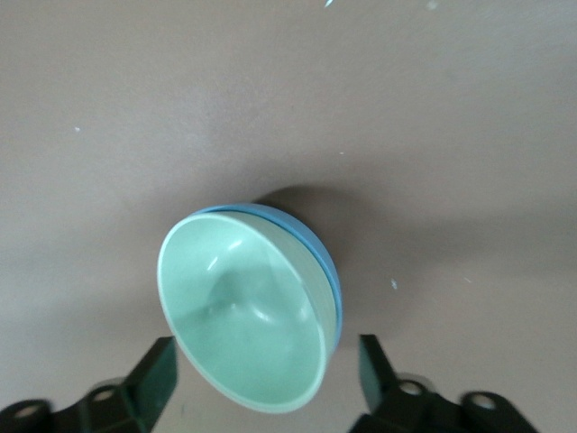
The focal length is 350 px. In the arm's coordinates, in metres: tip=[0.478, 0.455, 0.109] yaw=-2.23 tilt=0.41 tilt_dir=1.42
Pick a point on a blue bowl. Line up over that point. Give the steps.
Blue bowl: at (327, 271)
Spot straight below the gripper: (326, 255)
Offset right in the picture: about 0.012 m
Offset up in the picture: about 0.011 m, after correcting for the viewing angle (in raw pixels, the point is below the landing spot)
Picture right, in the arm's axes = (cos(yaw), sin(yaw)) = (cos(-2.23), sin(-2.23)) = (-0.612, -0.790)
Picture up, in the arm's axes = (-sin(yaw), cos(yaw)) = (0.790, -0.612)
Move = offset right * picture right + offset up * picture up = 0.012 * (-0.612, -0.790) + 0.011 * (0.790, -0.612) = (0.001, -0.016) m
Target = tip + move = (0.478, 0.455) + (0.001, -0.016) = (0.479, 0.439) m
Distance to move = sqrt(0.001^2 + (-0.016)^2) = 0.016 m
Lined up already (within 0.02 m)? 0.016 < 0.02, so yes
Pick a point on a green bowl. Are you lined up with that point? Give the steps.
Green bowl: at (244, 310)
Spot straight below the gripper: (326, 255)
Offset right in the picture: about -0.062 m
Offset up in the picture: about -0.051 m
Picture right, in the arm's axes = (cos(yaw), sin(yaw)) = (cos(-2.23), sin(-2.23)) = (-0.612, -0.790)
Picture up, in the arm's axes = (-sin(yaw), cos(yaw)) = (0.790, -0.612)
Move = offset right * picture right + offset up * picture up = -0.062 * (-0.612, -0.790) + (-0.051) * (0.790, -0.612) = (-0.002, 0.080) m
Target = tip + move = (0.478, 0.455) + (-0.002, 0.080) = (0.476, 0.535) m
Distance to move = sqrt((-0.002)^2 + 0.080^2) = 0.080 m
Lined up (within 0.02 m)? 0.080 >= 0.02, so no
